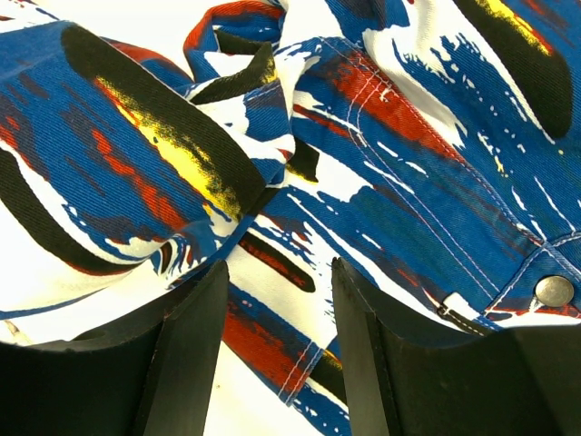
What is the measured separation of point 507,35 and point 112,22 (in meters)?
0.247

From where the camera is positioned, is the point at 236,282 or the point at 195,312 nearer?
the point at 195,312

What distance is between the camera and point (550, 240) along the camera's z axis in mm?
199

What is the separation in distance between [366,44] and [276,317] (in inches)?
6.65

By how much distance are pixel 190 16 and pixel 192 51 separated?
0.219 ft

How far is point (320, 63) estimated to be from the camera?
0.201 m

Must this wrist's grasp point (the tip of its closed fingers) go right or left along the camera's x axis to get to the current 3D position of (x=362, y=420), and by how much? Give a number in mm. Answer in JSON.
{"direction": "right", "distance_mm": 22}

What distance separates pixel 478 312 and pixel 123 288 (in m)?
0.231

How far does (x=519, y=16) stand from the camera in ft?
0.574

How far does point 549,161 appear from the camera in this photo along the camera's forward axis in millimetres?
192

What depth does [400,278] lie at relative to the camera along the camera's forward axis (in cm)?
21.4

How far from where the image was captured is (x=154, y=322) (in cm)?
8.3

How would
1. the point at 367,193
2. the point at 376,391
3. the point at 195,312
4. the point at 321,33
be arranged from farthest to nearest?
the point at 367,193, the point at 321,33, the point at 195,312, the point at 376,391

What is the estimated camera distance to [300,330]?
0.223 meters

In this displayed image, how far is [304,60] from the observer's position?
0.609ft

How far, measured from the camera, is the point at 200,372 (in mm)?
102

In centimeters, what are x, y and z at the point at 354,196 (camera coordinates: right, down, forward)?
(3.8, -1.5, 22.1)

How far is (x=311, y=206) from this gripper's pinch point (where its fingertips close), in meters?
0.084

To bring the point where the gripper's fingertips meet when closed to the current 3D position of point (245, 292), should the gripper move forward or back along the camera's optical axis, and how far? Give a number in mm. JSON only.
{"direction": "forward", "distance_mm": 79}

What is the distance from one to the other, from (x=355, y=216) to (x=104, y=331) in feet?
0.548

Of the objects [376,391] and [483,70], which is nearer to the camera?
[376,391]

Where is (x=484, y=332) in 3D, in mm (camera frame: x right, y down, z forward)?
(109, 64, 201)

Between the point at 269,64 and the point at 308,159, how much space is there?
0.234 feet

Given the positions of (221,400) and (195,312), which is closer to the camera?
(195,312)

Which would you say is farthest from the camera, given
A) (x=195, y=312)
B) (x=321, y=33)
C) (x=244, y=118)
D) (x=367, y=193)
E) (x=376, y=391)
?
(x=367, y=193)

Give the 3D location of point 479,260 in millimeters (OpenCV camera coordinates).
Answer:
(107, 23, 204)

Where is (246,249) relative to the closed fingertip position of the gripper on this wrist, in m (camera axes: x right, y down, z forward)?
(-0.024, -0.001, 0.083)
